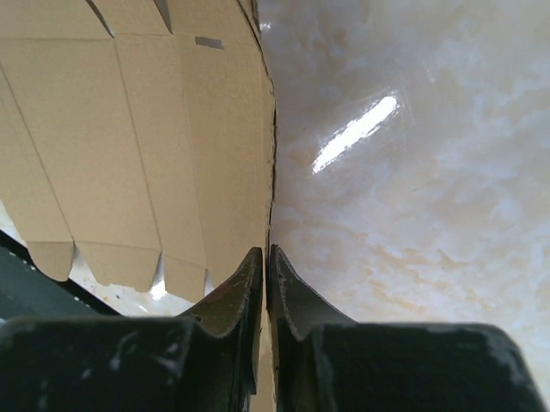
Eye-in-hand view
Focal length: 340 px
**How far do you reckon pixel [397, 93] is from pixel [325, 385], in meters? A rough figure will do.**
0.20

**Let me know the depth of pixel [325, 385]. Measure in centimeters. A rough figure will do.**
3

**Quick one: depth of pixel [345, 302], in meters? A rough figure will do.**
0.30

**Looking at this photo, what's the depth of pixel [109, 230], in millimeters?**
295

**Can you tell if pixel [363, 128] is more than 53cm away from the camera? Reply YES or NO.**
NO

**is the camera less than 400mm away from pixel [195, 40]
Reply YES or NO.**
YES

